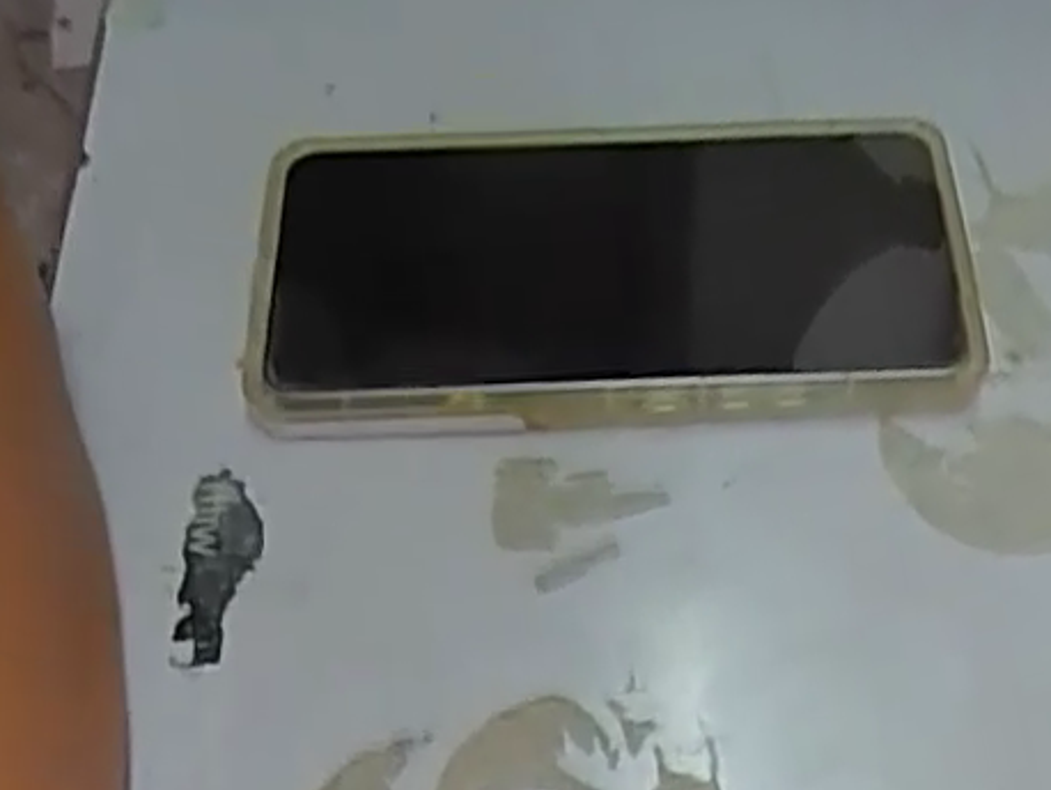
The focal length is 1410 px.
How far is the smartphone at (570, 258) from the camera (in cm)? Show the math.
Edge pixels: (251, 291), (974, 262)
Real span parallel to the image plane ≈ 17.2 cm
Apparent span = sqrt((974 - 251)^2 + (291 - 262)^2) = 724 px
Depth = focal length * real span / apparent span = 1410 * 17.2 / 724 = 33.5 cm
